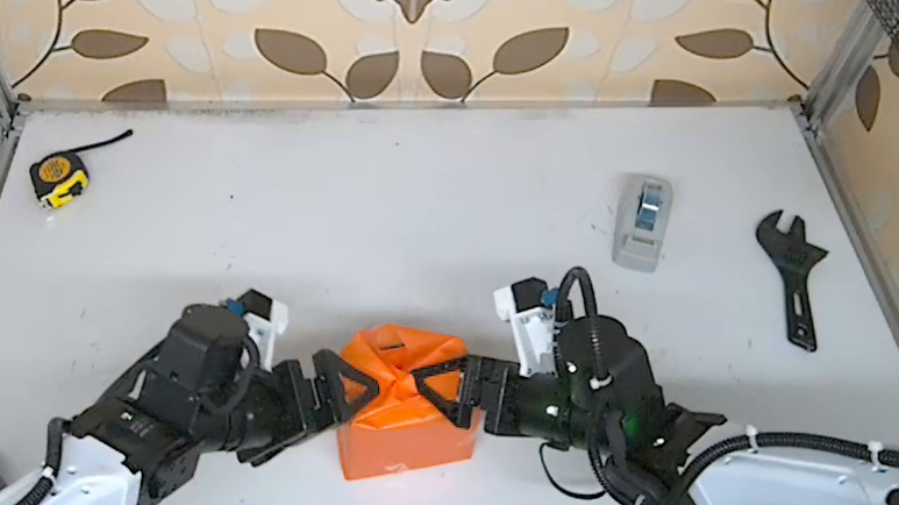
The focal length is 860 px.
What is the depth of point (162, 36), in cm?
117.3
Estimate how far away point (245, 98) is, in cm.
125.9
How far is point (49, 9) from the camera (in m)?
1.14
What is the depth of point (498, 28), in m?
1.16
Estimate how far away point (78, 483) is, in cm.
55.9
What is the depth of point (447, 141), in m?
1.20
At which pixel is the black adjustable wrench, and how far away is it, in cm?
(790, 250), 106.0 cm
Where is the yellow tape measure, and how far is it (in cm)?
(56, 176), 110.9 cm
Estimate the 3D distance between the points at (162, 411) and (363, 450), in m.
0.30
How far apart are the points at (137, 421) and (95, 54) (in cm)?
70.2
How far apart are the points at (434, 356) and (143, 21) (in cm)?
61.7
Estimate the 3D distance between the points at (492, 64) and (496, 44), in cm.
3.6
